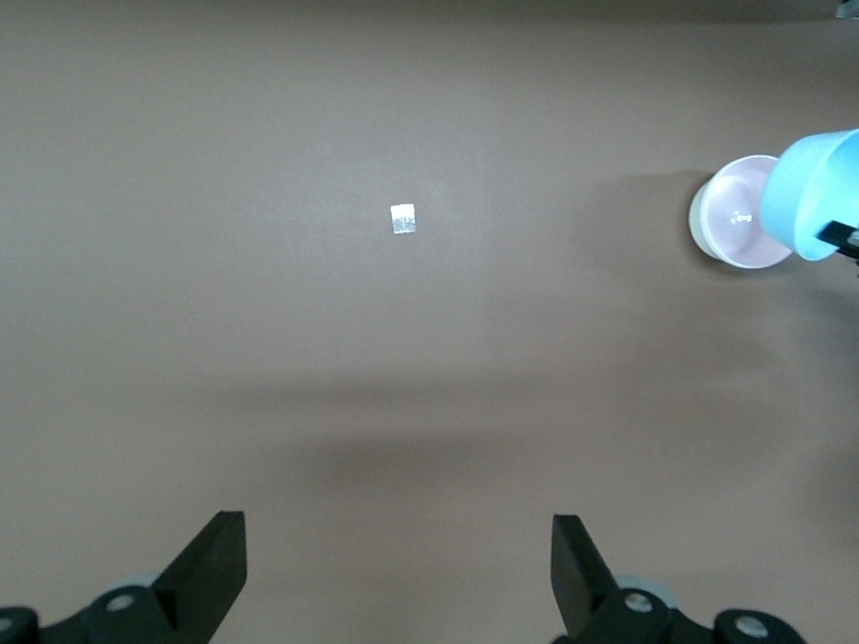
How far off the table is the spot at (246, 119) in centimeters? 0 cm
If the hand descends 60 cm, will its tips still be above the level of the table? No
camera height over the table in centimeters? 57 cm
